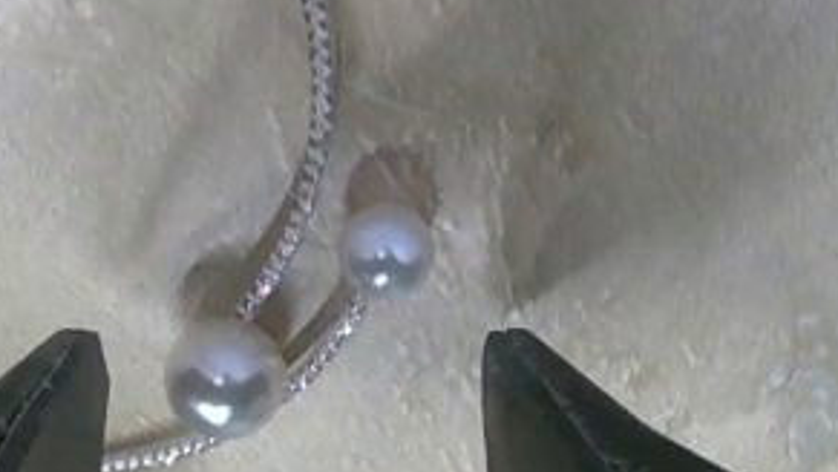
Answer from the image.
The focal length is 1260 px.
- For my lab report, what is the width of the white pearl at (226, 372)? Use metres.
= 0.015
